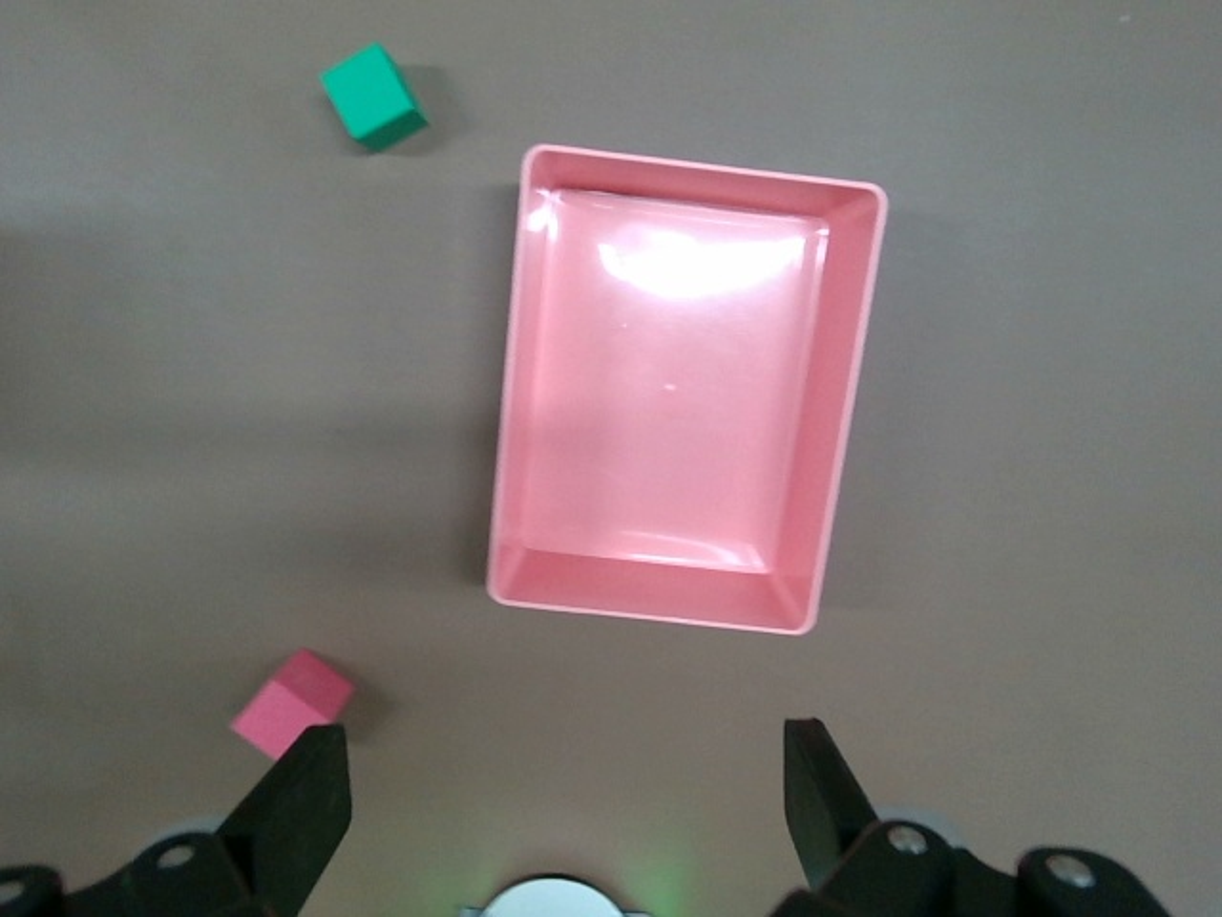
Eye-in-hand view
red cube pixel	(x=293, y=703)
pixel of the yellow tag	not found
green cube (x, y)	(x=373, y=96)
